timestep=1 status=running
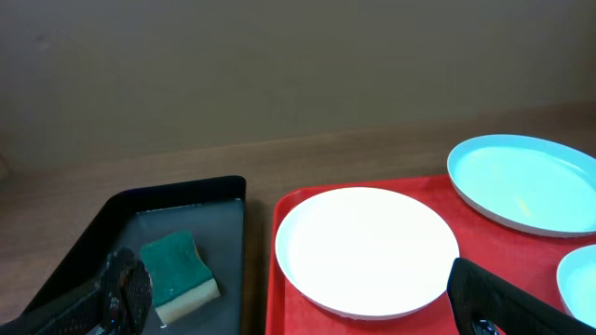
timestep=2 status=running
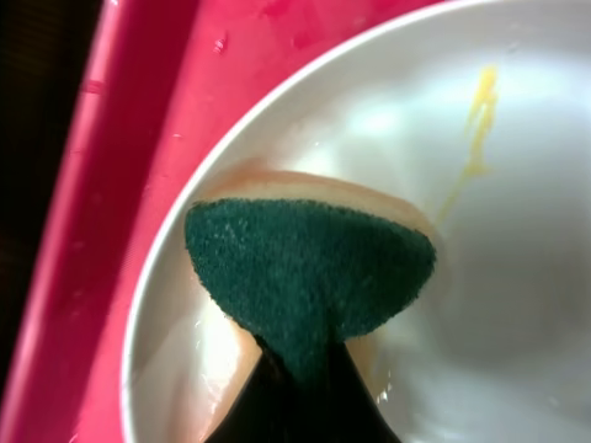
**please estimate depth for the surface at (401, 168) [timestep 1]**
472 mm.

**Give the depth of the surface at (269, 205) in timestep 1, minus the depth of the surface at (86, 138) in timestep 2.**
333 mm.

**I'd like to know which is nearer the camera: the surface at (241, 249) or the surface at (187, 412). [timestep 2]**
The surface at (241, 249).

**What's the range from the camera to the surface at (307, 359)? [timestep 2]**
79 mm.

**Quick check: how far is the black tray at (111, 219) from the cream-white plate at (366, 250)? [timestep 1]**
322 mm.

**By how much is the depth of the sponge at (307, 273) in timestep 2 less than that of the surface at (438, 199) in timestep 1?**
313 mm.

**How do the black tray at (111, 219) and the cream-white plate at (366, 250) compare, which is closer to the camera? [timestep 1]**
The cream-white plate.

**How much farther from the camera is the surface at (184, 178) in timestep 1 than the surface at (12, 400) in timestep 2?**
408 mm.

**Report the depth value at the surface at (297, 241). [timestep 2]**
77 mm.

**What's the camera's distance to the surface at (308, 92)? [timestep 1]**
576 mm.

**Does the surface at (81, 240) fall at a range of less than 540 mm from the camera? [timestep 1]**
Yes.

